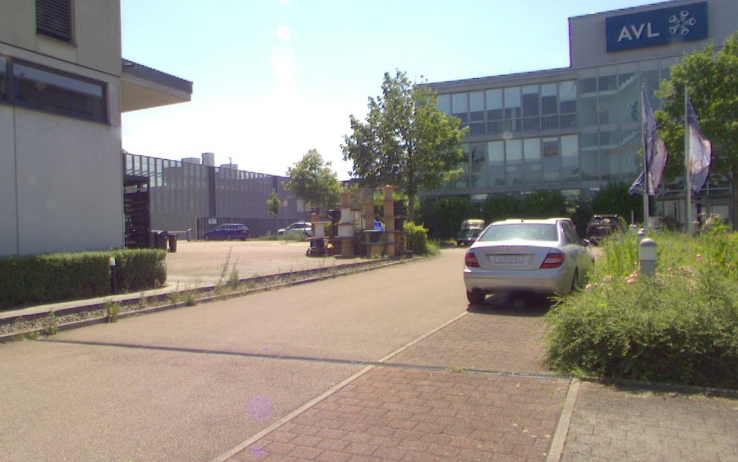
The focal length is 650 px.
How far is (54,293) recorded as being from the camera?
434 inches

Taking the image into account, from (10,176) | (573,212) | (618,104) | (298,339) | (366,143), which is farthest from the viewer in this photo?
(618,104)

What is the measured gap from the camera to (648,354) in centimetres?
605

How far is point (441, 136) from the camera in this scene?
4040 cm

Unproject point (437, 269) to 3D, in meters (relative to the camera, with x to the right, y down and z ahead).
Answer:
(2.18, 1.24, 22.19)

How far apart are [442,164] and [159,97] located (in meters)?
28.7

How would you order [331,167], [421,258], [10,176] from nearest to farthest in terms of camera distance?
[10,176], [421,258], [331,167]

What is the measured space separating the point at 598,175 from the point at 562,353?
4240 centimetres

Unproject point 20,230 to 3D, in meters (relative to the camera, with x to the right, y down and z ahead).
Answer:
(-6.78, -0.01, 11.72)

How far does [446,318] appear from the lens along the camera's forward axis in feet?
33.7

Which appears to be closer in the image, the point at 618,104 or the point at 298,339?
the point at 298,339

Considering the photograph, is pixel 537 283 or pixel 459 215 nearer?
pixel 537 283

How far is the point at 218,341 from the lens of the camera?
827 centimetres

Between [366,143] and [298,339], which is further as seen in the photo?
[366,143]

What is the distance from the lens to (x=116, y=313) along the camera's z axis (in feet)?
33.8

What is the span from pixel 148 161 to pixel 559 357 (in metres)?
67.5

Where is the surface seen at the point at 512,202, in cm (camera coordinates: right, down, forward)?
(929, -183, 4496)

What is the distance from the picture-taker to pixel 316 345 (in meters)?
7.93

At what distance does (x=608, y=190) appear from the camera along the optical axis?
43.1m

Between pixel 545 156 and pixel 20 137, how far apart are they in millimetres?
40601

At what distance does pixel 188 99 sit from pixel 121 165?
350 centimetres

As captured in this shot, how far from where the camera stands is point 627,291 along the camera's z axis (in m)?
7.11

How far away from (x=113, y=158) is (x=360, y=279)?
305 inches
